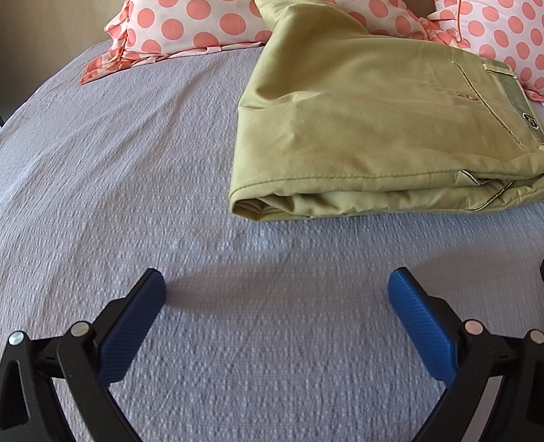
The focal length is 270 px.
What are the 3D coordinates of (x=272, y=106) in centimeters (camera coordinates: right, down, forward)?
(0.0, -6.7, 14.8)

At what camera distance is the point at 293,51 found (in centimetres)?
17.5

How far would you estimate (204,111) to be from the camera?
0.625ft

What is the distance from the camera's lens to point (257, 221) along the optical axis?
13.1 centimetres

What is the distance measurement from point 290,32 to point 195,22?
5.37 inches

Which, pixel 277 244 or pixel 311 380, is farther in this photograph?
pixel 277 244

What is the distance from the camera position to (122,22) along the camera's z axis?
25.0 cm

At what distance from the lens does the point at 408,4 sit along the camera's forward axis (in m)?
0.306

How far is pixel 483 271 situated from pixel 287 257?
0.366 ft

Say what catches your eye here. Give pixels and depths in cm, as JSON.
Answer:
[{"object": "lilac bedsheet", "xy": [113, 191], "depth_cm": 14.7}]

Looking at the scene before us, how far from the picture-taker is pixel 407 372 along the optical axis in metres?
0.092

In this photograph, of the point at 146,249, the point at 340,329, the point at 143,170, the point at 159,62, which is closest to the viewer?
the point at 340,329

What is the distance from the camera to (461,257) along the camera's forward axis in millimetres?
119

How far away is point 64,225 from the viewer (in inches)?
5.25

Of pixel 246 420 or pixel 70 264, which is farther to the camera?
pixel 70 264

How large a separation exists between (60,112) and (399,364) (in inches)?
14.35

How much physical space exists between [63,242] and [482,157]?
249 millimetres

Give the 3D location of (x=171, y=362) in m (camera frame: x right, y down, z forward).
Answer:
(-0.043, 0.061, 0.097)
